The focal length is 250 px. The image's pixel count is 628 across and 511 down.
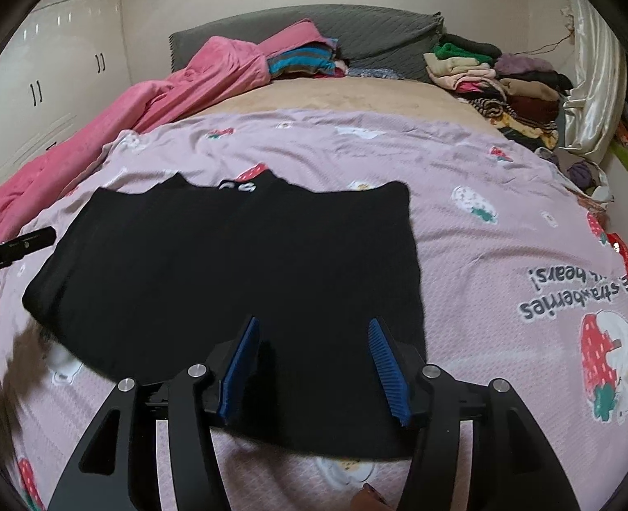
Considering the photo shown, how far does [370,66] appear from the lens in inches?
54.24

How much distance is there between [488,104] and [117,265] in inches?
64.12

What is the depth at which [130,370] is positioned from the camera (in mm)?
129

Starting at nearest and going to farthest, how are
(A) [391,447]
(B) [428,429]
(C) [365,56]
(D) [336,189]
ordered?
(B) [428,429], (A) [391,447], (D) [336,189], (C) [365,56]

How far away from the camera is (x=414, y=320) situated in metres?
0.147

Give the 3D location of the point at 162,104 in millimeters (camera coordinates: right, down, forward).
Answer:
(-566, -567, 687)

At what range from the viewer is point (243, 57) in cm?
100.9

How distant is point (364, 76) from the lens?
4.200 ft

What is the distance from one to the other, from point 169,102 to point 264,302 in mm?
945

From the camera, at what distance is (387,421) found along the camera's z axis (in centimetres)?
11.3

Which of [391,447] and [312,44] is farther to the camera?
[312,44]

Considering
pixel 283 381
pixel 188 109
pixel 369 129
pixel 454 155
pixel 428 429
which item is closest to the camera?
pixel 428 429

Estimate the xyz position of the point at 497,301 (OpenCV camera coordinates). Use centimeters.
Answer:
(15.2, 3.8, 16.5)

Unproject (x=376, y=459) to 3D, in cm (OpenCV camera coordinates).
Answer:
(3.3, 10.8, 9.7)

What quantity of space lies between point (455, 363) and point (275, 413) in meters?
0.118

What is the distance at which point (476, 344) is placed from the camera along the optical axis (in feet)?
0.471

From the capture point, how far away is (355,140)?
0.389 meters

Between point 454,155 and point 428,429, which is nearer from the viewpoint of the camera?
point 428,429

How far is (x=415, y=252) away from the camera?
187 millimetres

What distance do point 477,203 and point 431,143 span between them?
0.188m

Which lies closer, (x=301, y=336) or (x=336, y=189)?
(x=301, y=336)

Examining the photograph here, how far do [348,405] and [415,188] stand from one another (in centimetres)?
25.3

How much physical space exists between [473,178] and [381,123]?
226 millimetres
